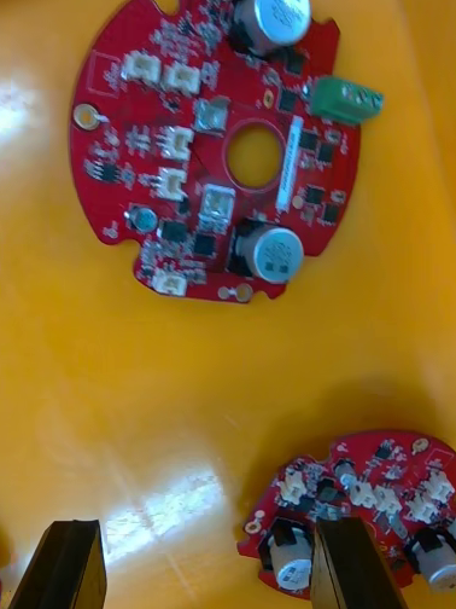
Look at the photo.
Question: What's the length of the vector from the larger-looking board at pixel (217, 134) to the point at (214, 534)? No need to be exact.
Answer: ~6 inches.

Question: I'd like to know which is nearer the camera: the point at (442, 491) or the point at (196, 250).
Answer: The point at (196, 250).

Question: How far off is the larger-looking board at pixel (217, 134) from whoever took this picture? No need to be exact.
Answer: ~5 inches.

Question: Using depth, how far is the point at (222, 393) from the point at (442, 491)? No need to be exact.
Answer: ~4 inches.

Question: Camera distance of the point at (222, 393)? No need to be exact.
Answer: ~7 inches.

Question: Depth reading at the point at (214, 534)? No need to be exact.
Answer: ~7 inches.

